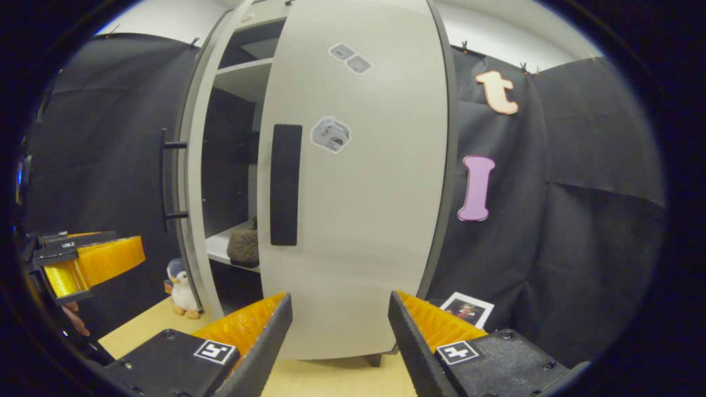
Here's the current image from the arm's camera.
| pixel (240, 263) distance from viewpoint | 15 inches |
| pixel (240, 263) → pixel (465, 176) length | 33 inches |
| 3D dist pixel (412, 365) to pixel (249, 83) | 25 inches |
| Distance (pixel (327, 339), pixel (439, 91)) | 19 inches |
| pixel (286, 59) vs pixel (249, 83) nearer | pixel (286, 59) |
| pixel (412, 365) z distance from camera | 3 inches |
| pixel (327, 339) camera distance | 12 inches |
| pixel (465, 176) depth | 32 inches |
